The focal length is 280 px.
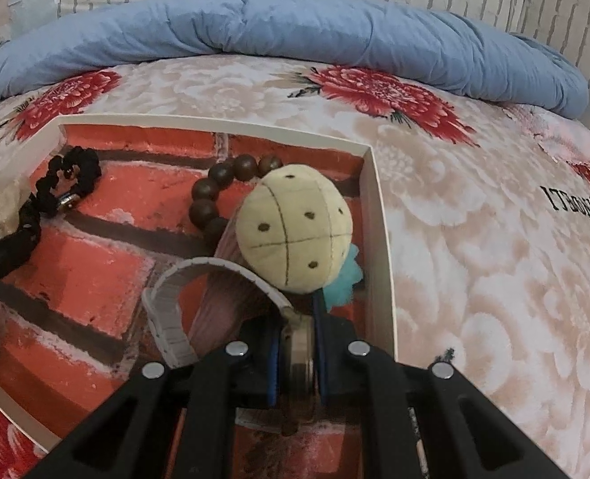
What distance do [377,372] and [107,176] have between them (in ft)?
0.77

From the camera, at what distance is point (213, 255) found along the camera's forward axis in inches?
6.19

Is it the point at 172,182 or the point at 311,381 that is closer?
the point at 311,381

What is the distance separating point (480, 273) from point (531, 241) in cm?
10.1

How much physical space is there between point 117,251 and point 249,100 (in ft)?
0.77

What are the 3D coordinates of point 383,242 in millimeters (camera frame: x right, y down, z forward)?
(47, 2, 142)

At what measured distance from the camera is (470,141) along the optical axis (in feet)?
1.01

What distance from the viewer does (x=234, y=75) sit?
352 millimetres

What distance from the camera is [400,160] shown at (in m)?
0.24

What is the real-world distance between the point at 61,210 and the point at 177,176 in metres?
0.10

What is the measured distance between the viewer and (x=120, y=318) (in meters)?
0.12

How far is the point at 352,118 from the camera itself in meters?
0.28

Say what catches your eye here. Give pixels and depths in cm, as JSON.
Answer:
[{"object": "wristwatch", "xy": [297, 346], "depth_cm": 8.2}, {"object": "cream plush ball", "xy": [295, 225], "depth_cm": 10.6}, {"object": "white strap", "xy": [171, 314], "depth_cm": 10.0}]

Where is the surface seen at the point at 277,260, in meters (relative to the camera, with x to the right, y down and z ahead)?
(-0.006, 0.008, 0.101)

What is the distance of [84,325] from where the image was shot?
4.53 inches

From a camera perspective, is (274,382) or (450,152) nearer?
(274,382)

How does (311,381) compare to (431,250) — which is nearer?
(311,381)

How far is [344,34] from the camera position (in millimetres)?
394
